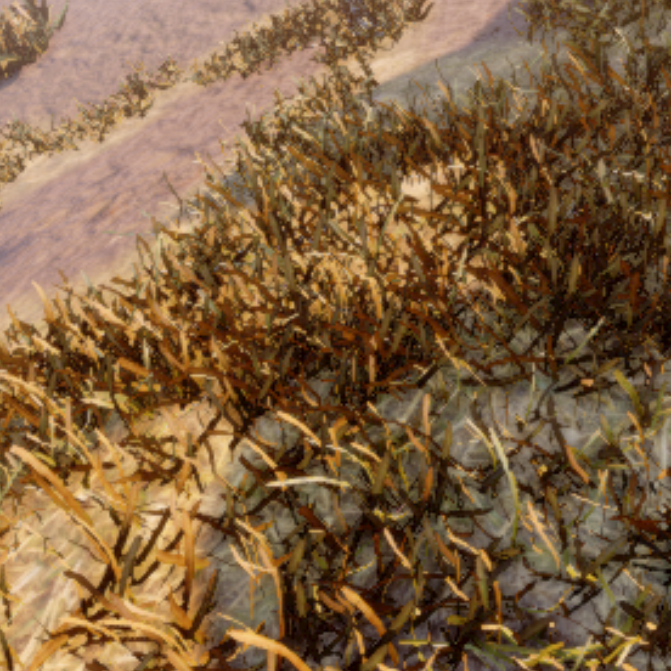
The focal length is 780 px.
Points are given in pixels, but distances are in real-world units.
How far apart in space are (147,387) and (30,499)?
68 centimetres

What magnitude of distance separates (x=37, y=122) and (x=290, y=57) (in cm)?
525

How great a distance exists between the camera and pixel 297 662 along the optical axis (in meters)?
2.46

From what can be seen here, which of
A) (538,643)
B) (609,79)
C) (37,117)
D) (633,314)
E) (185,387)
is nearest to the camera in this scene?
(538,643)

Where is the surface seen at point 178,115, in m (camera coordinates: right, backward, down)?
(-2.00, -10.58, -2.96)

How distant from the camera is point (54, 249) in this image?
736 centimetres

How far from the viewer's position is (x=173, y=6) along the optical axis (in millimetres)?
14682

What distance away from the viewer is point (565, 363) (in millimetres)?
3151

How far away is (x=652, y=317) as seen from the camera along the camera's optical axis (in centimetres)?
309

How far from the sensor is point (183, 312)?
420 cm

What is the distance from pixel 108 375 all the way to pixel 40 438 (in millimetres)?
513

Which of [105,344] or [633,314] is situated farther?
[105,344]

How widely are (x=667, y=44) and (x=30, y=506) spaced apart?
451 cm

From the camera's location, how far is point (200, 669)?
244 centimetres

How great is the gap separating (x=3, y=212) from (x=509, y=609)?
9.12 metres

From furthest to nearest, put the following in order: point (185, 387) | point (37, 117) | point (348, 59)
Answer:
point (37, 117) → point (348, 59) → point (185, 387)

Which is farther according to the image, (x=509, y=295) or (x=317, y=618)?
(x=509, y=295)

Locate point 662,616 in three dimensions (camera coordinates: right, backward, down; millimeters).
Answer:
(991, -2282, 838)

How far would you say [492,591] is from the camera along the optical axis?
245 centimetres

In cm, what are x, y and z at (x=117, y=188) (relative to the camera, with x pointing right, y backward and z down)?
(-217, -839, -156)

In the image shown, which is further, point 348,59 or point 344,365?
point 348,59

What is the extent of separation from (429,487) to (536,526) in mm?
395

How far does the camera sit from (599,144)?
14.6 ft
